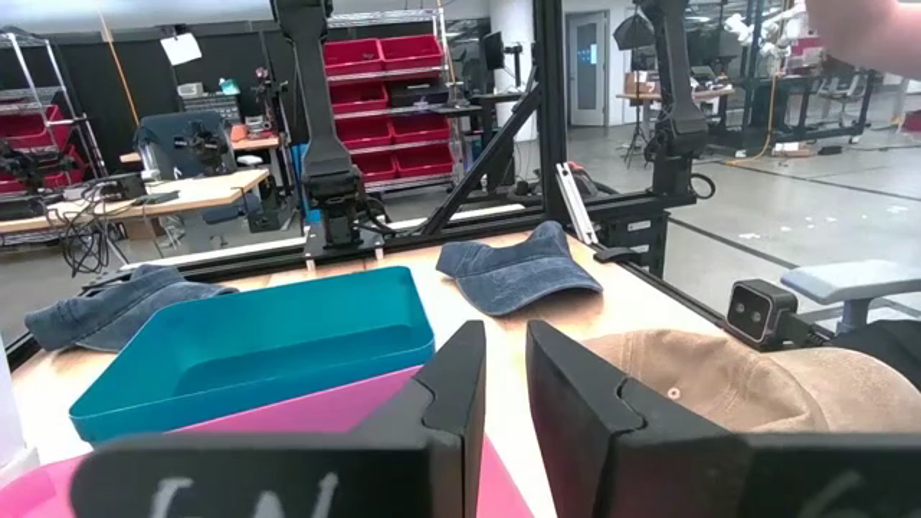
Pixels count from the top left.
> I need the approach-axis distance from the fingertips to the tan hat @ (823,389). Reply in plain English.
The tan hat @ (823,389): 15 centimetres.
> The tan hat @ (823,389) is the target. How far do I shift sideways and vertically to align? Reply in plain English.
21 centimetres to the right and 12 centimetres down, roughly.
